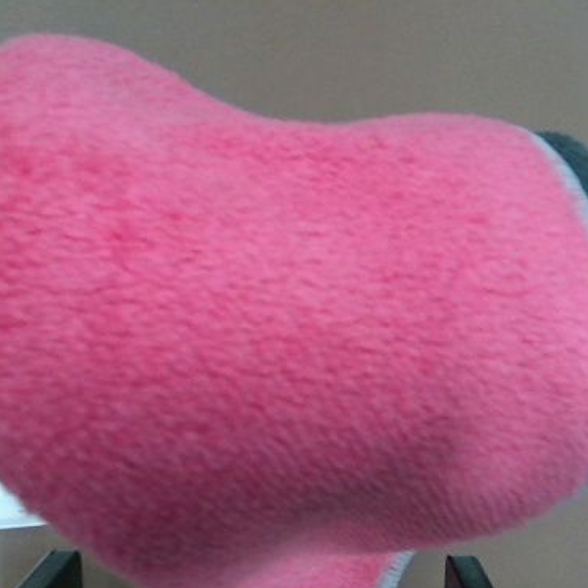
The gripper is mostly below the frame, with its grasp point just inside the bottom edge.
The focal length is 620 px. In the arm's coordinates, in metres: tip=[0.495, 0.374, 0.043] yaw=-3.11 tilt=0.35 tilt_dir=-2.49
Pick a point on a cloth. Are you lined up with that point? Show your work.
Cloth: at (268, 328)
Where the gripper would land: (265, 567)
Offset right in the image ≈ -0.019 m
Offset up in the image ≈ 0.053 m
Image right, in the arm's axes = (cos(yaw), sin(yaw)) = (cos(-3.11), sin(-3.11)) = (-1.000, -0.032)
Image up, in the arm's axes = (-sin(yaw), cos(yaw)) = (0.032, -1.000)
Move = offset right × image right + offset up × image up = -0.019 × (-1.000, -0.032) + 0.053 × (0.032, -1.000) = (0.021, -0.052) m
New position = tip + move = (0.495, 0.374) + (0.021, -0.052) = (0.516, 0.322) m
Length of the move = √(0.021² + (-0.052)²) = 0.056 m
Lined up (within 0.02 m)? 0.056 ≥ 0.02, so no
